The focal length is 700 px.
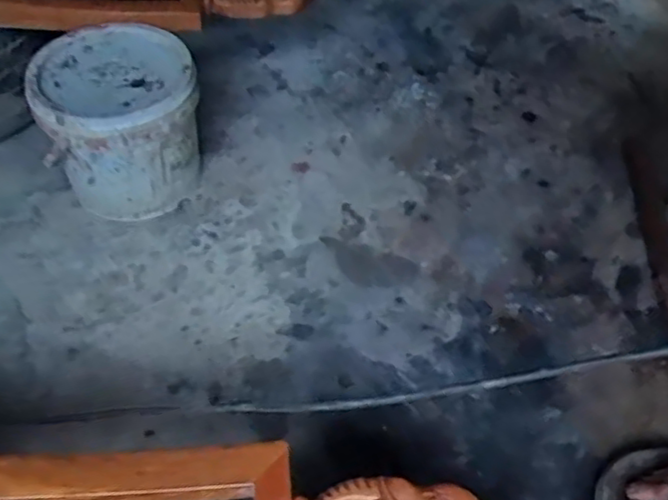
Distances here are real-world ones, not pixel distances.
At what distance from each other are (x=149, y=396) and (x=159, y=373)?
0.029m

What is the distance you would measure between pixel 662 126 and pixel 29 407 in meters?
0.845

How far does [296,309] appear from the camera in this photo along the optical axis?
31.09 inches

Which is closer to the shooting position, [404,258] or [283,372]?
[283,372]

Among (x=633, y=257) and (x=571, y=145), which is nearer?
(x=633, y=257)

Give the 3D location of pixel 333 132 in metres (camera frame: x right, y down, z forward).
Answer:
(-0.001, -0.166, 0.988)

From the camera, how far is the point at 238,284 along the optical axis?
2.690ft

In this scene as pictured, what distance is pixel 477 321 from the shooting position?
2.498 ft

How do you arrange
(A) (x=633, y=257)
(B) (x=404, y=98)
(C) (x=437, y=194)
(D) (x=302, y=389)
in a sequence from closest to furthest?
1. (D) (x=302, y=389)
2. (A) (x=633, y=257)
3. (C) (x=437, y=194)
4. (B) (x=404, y=98)

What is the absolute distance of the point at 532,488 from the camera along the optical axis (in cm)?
63.9

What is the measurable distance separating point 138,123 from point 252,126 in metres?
0.252

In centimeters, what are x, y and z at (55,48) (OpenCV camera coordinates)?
(-33.0, -23.9, 82.7)

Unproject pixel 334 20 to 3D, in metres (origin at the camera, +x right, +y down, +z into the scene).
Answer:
(0.001, -0.384, 1.167)

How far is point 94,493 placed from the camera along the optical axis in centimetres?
49.0

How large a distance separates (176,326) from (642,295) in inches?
20.48

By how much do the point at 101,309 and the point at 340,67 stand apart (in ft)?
1.781

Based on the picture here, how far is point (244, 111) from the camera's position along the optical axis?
3.425ft

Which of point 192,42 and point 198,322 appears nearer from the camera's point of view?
point 198,322

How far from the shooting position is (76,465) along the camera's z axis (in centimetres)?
49.2

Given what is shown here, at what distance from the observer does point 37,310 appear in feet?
2.617

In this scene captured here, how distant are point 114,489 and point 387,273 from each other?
0.417m

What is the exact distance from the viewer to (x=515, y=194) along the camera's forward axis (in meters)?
0.885

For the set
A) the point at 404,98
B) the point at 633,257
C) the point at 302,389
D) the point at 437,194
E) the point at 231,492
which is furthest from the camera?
the point at 404,98
